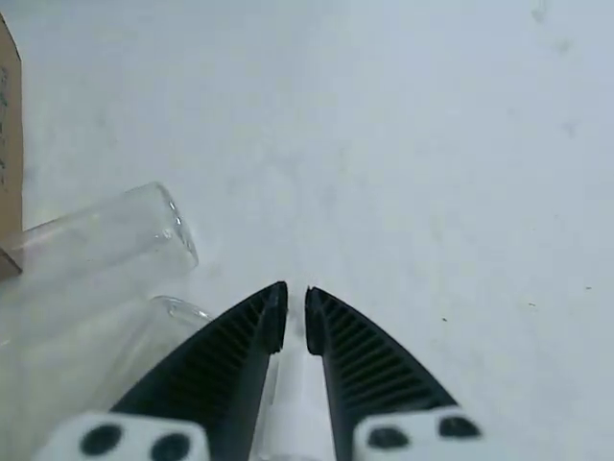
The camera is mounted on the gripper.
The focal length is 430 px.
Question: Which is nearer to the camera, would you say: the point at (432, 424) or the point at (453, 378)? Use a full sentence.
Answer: Checking the point at (432, 424) against the point at (453, 378), the one with less depth is the point at (432, 424).

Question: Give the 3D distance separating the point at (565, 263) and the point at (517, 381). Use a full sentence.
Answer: The actual distance between the point at (565, 263) and the point at (517, 381) is close to 7.9 centimetres.

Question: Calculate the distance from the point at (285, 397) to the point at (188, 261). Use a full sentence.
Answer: From the point at (285, 397) to the point at (188, 261) it is 8.0 centimetres.

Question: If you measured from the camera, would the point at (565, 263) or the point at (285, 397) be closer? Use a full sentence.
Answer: From the camera's viewpoint, the closer of the point at (565, 263) and the point at (285, 397) is the point at (285, 397).

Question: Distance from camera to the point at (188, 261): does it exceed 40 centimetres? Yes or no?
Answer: No

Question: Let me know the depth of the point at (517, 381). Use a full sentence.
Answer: The point at (517, 381) is at a depth of 19.8 centimetres.

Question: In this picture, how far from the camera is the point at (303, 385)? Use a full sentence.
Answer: In this image, the depth of the point at (303, 385) is roughly 18.7 centimetres.

